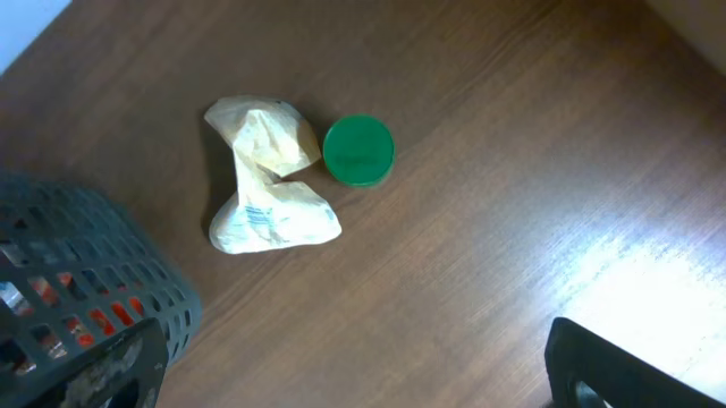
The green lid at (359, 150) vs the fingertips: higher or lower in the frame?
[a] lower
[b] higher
[b]
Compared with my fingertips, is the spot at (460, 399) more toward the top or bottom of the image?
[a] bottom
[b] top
[a]
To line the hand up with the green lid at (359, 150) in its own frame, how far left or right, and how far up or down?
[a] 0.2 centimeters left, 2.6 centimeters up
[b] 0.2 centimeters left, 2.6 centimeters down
[b]
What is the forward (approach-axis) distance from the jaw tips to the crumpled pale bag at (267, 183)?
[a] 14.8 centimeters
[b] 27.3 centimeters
[b]
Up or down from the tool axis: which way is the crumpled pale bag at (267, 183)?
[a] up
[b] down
[b]
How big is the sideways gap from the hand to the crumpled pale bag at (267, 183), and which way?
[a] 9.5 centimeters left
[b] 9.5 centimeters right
[a]
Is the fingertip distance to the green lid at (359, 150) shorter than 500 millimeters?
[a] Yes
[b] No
[a]
